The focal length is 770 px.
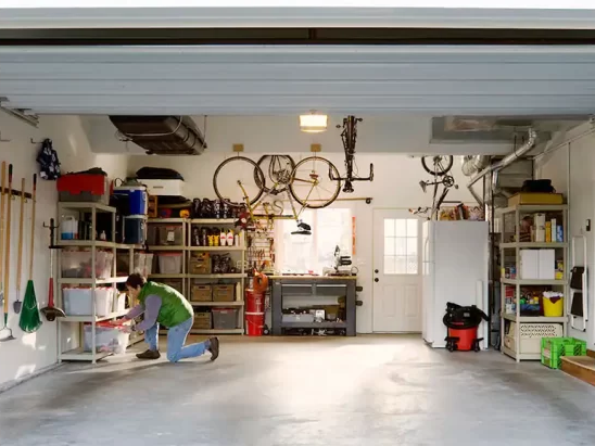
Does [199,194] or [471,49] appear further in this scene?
[199,194]

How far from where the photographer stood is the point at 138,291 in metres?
10.2

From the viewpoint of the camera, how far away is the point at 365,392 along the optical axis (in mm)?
6858

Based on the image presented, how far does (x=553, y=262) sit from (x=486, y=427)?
4002 mm

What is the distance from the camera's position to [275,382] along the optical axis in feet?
24.2

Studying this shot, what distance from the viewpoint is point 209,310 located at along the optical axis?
1211 cm

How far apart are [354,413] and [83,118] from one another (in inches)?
218

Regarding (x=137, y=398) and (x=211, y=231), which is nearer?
(x=137, y=398)

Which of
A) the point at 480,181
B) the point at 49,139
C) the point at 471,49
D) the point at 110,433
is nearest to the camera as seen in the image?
the point at 471,49

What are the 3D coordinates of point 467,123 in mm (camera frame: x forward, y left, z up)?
(9119, -2019, 1185)

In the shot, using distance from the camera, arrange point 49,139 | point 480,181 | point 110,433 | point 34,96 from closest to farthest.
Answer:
point 110,433 → point 34,96 → point 49,139 → point 480,181

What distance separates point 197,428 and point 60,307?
3761mm

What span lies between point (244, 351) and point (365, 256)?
318 centimetres

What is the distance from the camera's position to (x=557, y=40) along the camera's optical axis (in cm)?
430

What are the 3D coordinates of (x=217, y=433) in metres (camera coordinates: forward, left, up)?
(5.25, 0.54, -1.43)

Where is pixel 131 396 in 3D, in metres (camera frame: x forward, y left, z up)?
(6.68, 1.43, -1.50)

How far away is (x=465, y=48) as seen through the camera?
13.9 ft

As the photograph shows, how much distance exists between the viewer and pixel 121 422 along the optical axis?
5617mm

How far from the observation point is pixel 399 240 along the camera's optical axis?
40.6ft

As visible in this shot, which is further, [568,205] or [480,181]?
[480,181]

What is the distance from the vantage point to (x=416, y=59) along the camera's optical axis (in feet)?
15.5

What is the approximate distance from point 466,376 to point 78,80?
4767 millimetres

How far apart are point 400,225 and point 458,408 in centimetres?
646
